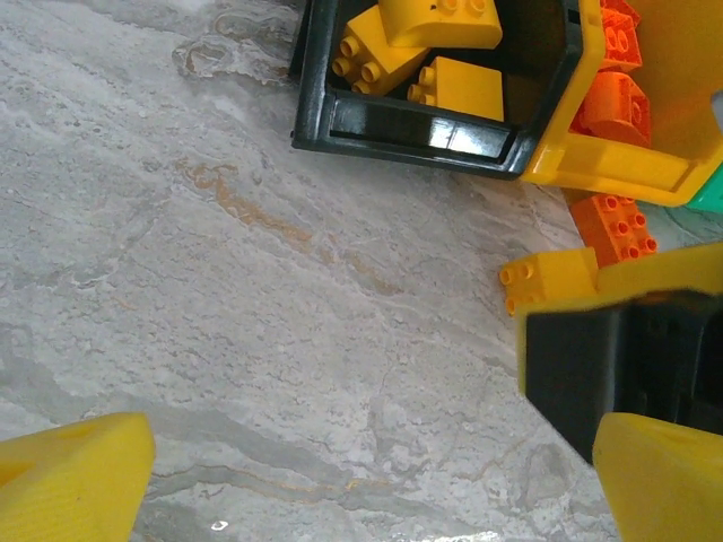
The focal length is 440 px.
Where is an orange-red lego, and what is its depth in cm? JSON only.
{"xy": [611, 223], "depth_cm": 26.1}
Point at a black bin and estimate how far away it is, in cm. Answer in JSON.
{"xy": [538, 53], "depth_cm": 21.5}
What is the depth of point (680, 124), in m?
0.271
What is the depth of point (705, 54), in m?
0.261
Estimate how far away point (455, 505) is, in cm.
21.8
